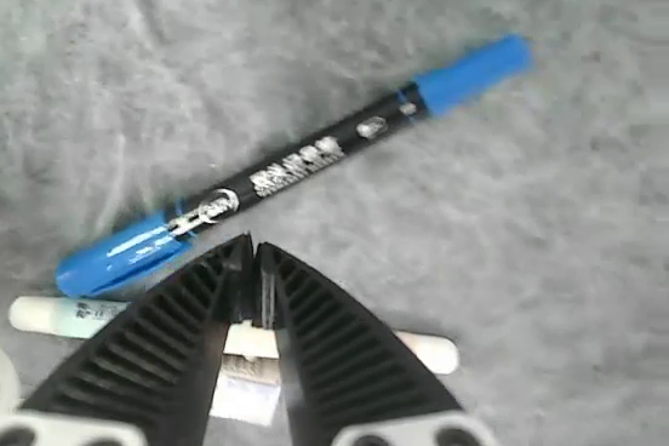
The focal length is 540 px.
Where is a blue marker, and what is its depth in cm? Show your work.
Location: (293, 166)
Opposite edges: (61, 292), (530, 49)
Span in pixels = √((530 − 61)² + (292 − 49)²) = 528 px
Real span ≈ 14.5 cm
Depth = focal length × real span / span in pixels = 540 × 14.5 / 528 = 14.8 cm
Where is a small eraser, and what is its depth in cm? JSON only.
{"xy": [245, 389], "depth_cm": 17.5}
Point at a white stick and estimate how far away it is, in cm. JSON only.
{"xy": [52, 313], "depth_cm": 16.9}
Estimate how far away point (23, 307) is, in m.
0.17
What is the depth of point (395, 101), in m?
0.14
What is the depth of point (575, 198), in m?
0.16
